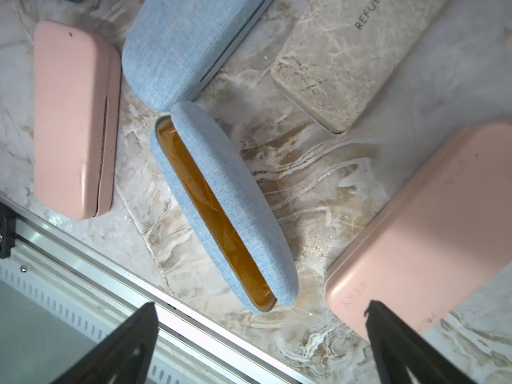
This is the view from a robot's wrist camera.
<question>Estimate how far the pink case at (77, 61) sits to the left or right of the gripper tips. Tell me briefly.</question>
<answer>15.7 cm left.</answer>
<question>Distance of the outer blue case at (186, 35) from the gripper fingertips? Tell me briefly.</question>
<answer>The outer blue case at (186, 35) is 16.9 cm away.</answer>
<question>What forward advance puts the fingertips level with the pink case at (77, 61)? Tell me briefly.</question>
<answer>Roughly 14.1 cm ahead of the tips.</answer>
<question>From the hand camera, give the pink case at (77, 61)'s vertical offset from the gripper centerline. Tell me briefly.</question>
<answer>9.7 cm up in the tool frame.</answer>
